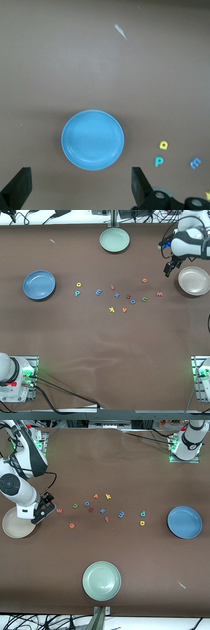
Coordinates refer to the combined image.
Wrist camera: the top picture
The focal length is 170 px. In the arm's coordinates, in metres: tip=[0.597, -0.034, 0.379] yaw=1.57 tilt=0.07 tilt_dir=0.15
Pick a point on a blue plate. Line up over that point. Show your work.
Blue plate: pixel (92, 139)
Spot straight below the gripper: (88, 107)
Gap right in the picture ≈ 0.011 m
Gap up in the picture ≈ -0.107 m
Picture right, in the arm's axes = (cos(yaw), sin(yaw)) = (cos(1.57), sin(1.57)) = (0.001, 1.000)
Picture up, in the arm's axes = (-sin(yaw), cos(yaw)) = (-1.000, 0.001)
Move = gap right × picture right + gap up × picture up = 0.011 × (0.001, 1.000) + (-0.107) × (-1.000, 0.001) = (0.107, 0.011) m
New position = tip + move = (0.597, -0.034) + (0.107, 0.011) = (0.704, -0.023) m
Length of the move = √(0.107² + 0.011²) = 0.108 m
Lined up already (within 0.02 m)? 0.108 ≥ 0.02, so no
